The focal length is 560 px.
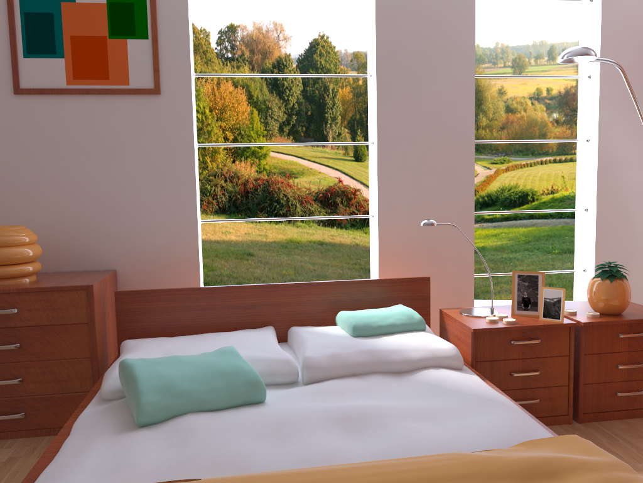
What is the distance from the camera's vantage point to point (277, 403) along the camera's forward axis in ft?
5.82

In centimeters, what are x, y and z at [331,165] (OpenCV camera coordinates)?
(8, -66, 485)

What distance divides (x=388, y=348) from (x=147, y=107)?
157 centimetres

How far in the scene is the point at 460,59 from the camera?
2.79 m

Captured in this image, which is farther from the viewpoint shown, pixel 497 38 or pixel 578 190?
pixel 497 38

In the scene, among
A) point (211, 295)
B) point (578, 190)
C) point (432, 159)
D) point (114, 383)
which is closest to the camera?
point (114, 383)

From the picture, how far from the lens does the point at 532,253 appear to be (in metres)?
4.82

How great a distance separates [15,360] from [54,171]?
2.86 ft

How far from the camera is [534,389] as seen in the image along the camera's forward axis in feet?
7.40

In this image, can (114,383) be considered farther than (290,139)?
No

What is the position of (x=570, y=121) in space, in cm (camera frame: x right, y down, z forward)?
(208, -101, 466)

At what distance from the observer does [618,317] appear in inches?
90.5

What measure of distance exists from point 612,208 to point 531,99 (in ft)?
6.58

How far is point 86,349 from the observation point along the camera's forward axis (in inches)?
89.8

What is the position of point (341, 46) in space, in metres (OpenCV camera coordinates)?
(0.17, -1.67, 4.76)

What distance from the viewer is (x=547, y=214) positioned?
4.76m

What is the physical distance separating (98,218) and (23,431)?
0.97m

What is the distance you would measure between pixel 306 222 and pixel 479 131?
66.2 inches

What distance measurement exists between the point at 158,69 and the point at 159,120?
232mm

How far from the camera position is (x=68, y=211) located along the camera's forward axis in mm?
2605

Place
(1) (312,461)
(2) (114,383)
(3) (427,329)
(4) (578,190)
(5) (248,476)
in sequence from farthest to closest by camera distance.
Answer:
1. (4) (578,190)
2. (3) (427,329)
3. (2) (114,383)
4. (1) (312,461)
5. (5) (248,476)

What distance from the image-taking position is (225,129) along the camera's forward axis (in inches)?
184

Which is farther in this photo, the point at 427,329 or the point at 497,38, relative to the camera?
the point at 497,38
